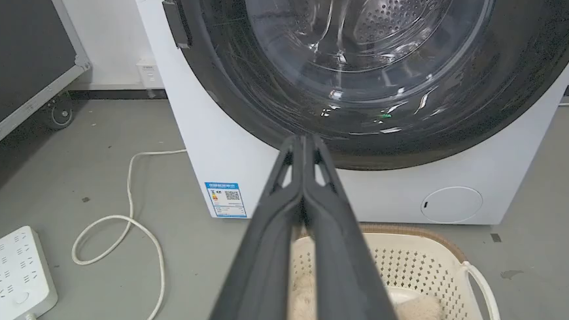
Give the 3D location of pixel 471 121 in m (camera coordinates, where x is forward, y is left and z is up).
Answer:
(0.402, -0.249, 0.050)

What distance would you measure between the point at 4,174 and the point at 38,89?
0.272 m

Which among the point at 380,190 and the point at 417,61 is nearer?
the point at 417,61

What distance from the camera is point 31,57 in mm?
943

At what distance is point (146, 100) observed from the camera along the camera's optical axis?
1.238 meters

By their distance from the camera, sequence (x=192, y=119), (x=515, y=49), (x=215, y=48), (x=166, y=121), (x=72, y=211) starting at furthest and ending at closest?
1. (x=166, y=121)
2. (x=72, y=211)
3. (x=192, y=119)
4. (x=215, y=48)
5. (x=515, y=49)

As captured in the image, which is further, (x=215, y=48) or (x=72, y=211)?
(x=72, y=211)

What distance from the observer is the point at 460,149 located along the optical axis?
431 mm

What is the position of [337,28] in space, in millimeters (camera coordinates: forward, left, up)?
(439, -75, 189)

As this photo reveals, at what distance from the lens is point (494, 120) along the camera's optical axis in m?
0.391

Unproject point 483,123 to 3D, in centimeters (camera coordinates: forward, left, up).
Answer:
(39.9, -26.3, 4.7)

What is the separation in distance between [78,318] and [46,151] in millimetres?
659

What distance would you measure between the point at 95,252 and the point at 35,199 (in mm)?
312

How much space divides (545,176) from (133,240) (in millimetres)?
985

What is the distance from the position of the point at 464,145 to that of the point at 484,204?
238 millimetres

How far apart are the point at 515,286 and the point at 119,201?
35.24 inches

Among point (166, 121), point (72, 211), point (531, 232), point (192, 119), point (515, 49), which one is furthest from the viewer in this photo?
point (166, 121)

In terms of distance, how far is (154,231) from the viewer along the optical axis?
0.761 metres

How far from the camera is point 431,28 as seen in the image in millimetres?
415

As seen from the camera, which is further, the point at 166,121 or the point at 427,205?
the point at 166,121

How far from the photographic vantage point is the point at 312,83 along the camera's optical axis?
493 millimetres

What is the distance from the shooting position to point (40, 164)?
3.346 ft

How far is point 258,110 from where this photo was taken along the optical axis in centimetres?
47.3
